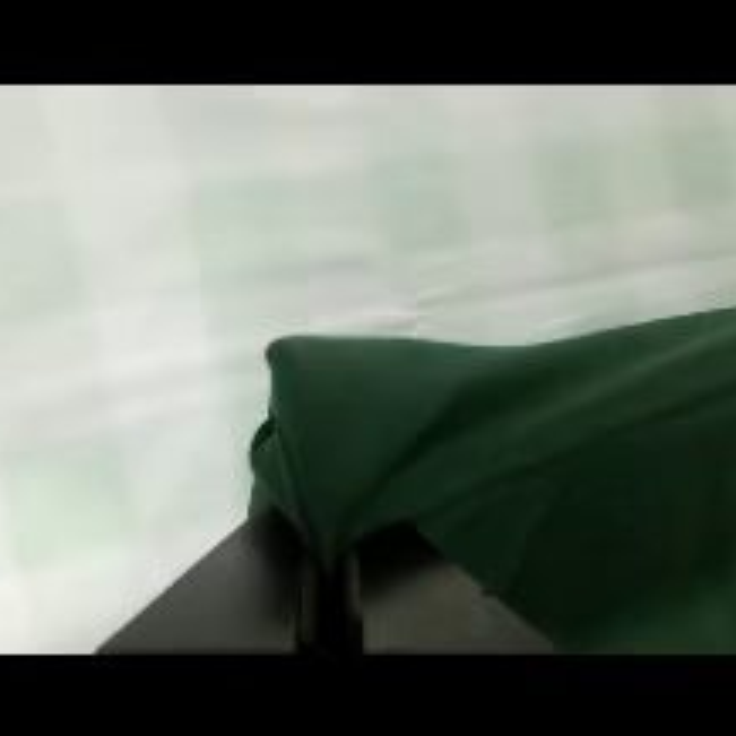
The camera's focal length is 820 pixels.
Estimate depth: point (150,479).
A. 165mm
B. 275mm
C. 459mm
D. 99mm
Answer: B. 275mm
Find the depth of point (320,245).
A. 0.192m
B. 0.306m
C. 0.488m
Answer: B. 0.306m
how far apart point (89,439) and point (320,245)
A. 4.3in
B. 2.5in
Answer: A. 4.3in
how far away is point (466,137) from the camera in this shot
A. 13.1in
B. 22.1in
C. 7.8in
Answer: A. 13.1in
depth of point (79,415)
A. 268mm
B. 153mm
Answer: A. 268mm
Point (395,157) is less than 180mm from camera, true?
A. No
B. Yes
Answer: A. No
